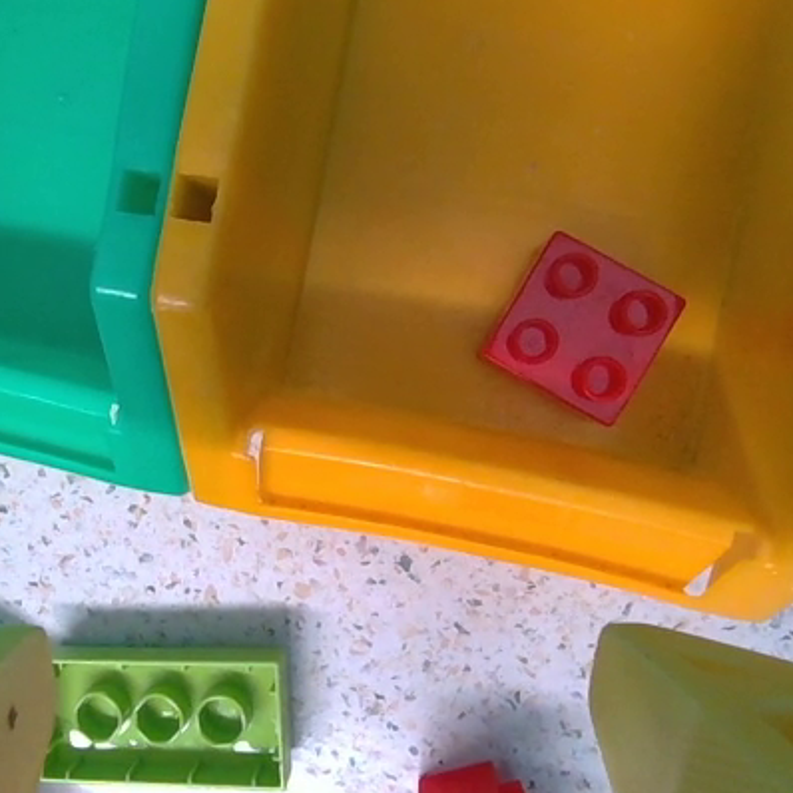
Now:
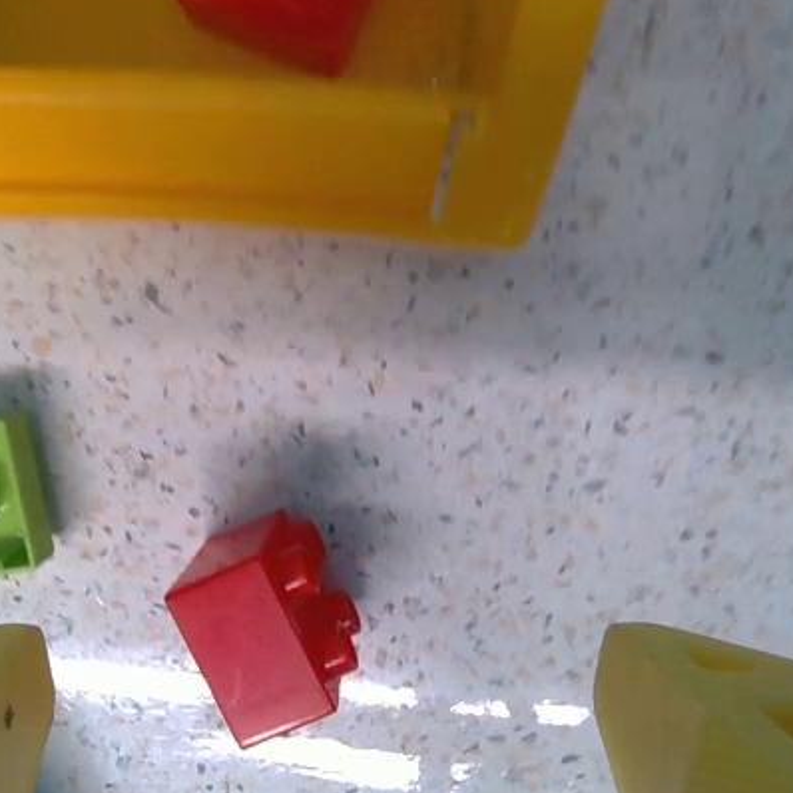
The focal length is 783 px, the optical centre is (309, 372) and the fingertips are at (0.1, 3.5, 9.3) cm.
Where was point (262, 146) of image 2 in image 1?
[572, 528]
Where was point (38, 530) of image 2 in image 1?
[287, 755]
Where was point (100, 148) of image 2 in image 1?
[439, 504]
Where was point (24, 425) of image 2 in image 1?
[285, 662]
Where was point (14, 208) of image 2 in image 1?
[348, 525]
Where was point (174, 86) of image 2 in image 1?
[518, 481]
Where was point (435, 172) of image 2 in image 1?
[704, 567]
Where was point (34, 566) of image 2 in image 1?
[283, 788]
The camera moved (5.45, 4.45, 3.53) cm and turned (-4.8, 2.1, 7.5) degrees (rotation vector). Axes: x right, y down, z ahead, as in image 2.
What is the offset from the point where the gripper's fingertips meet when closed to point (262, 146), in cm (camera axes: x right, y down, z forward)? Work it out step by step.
Same point in image 1: (572, 528)
Lens distortion: small
Corrected for the turn = (572, 528) rotated by (4.8, -2.1, -7.5) degrees = (551, 427)
Shift in x = 551 - 262 = 289 px
Pixels from centre = 551 - 309 = 242 px
Depth = (focal length * move right - pixels from centre * move ahead) / shift = (783 * 5.45 - 242 * 3.53) / 289 = (4267.35 - 854.26) / 289 = 3413.09 / 289 = 11.8 cm
Right of the camera = (x - centre x) * depth / focal length = (262 - 309) * 11.8 / 783 = -0.7 cm
Down from the camera = (y - centre y) * depth / focal length = (146 - 372) * 11.8 / 783 = -3.4 cm
From the fingertips = (right, down, depth) - fingertips = (-0.7, -3.4, 11.8) - (0.1, 3.5, 9.3) = (-0.8, -6.9, 2.5) cm
Would closing now pinch that exact spot? no
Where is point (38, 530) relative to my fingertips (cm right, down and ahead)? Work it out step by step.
Same point in image 1: (287, 755)
Lens distortion: small
Corrected for the turn = (287, 755) rotated by (4.8, -2.1, -7.5) degrees = (304, 679)
Shift in x = 304 - 38 = 266 px
Pixels from centre = 304 - 309 = -5 px
Depth = (focal length * move right - pixels from centre * move ahead) / shift = (783 * 5.45 - (-5) * 3.53) / 266 = (4267.35 - (-17.65)) / 266 = 4285 / 266 = 16.1 cm
Right of the camera = (x - centre x) * depth / focal length = (38 - 309) * 16.1 / 783 = -5.6 cm
Down from the camera = (y - centre y) * depth / focal length = (530 - 372) * 16.1 / 783 = 3.2 cm
From the fingertips = (right, down, depth) - fingertips = (-5.6, 3.2, 16.1) - (0.1, 3.5, 9.3) = (-5.7, -0.3, 6.8) cm
Would closing now pinch that exact spot? no
